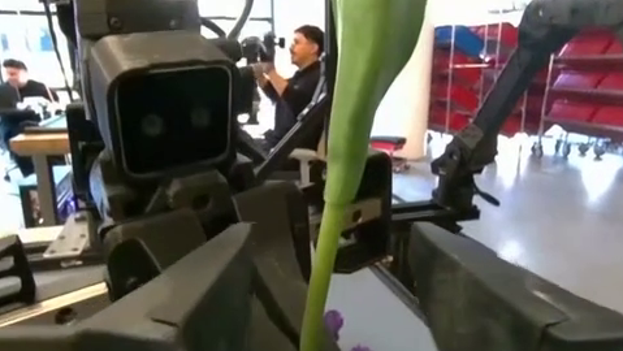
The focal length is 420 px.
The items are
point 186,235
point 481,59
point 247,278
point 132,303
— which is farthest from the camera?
point 481,59

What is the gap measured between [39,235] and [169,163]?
2.076 feet

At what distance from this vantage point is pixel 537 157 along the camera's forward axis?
5.286m

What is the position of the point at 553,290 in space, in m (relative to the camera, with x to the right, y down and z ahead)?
(0.040, 0.019, 0.071)

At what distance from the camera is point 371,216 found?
0.193 m

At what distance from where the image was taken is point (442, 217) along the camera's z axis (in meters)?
0.776

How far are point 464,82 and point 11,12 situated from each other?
4.437m

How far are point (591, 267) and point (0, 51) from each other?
15.724 ft

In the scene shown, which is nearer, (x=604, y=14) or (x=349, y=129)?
(x=349, y=129)

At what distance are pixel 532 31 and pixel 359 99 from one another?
76.2 cm

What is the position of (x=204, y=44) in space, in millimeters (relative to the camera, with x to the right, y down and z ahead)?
(-40, -49, 156)

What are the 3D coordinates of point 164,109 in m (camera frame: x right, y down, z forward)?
(-0.053, -0.023, 0.148)

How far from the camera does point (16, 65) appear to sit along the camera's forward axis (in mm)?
3516

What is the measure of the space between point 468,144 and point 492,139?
0.149ft

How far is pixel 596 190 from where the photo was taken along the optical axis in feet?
13.697

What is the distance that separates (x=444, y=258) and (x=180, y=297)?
5.2 centimetres

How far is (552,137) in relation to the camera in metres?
5.229

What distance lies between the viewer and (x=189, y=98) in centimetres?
15.1

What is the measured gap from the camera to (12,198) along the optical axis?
3181 mm

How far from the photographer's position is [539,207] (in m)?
3.702

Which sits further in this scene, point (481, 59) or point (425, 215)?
point (481, 59)

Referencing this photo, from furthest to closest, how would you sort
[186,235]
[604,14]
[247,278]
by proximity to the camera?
[604,14] → [186,235] → [247,278]

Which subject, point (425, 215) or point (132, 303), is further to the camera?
point (425, 215)
